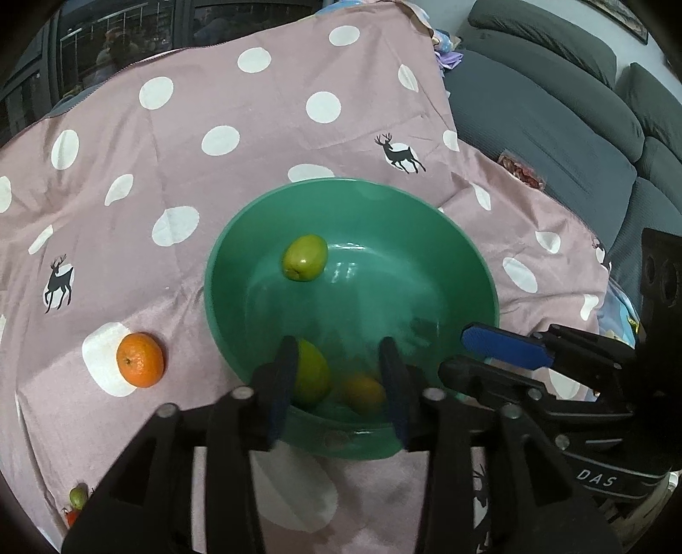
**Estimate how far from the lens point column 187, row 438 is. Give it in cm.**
6.0cm.

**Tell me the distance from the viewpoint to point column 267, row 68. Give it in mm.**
373mm.

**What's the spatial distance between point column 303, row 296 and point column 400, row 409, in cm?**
17.4cm.

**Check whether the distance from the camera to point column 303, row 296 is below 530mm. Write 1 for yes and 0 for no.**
1

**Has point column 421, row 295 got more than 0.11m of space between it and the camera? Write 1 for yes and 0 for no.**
1

